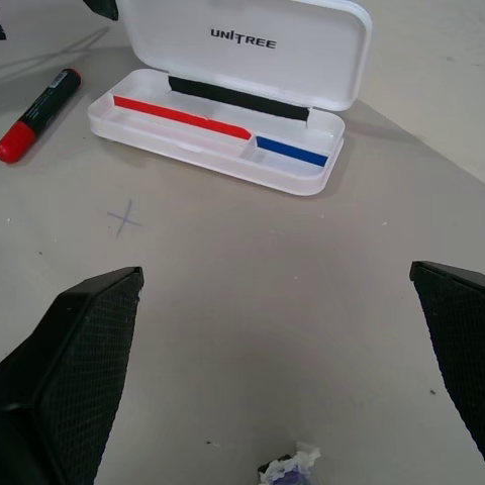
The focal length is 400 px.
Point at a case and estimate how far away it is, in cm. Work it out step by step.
Pixel: (243, 90)
Edge pixels: (131, 43), (349, 105)
Apparent size = √((349 − 131)² + (105 − 43)²) = 227 px
True size ≈ 18.4 cm
Depth = focal length × true size ÷ apparent size = 400 × 18.4 ÷ 227 = 32.4 cm
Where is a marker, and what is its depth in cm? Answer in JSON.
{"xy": [42, 111], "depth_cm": 31.5}
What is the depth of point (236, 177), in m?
0.286
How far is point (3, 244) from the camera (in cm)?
24.7
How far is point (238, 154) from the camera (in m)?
0.295
